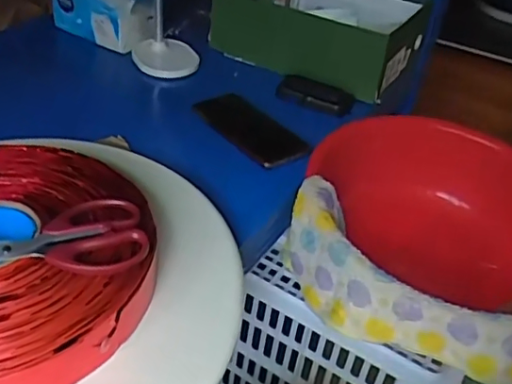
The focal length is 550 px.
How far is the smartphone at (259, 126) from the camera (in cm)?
73.3
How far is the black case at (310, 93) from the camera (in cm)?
79.7
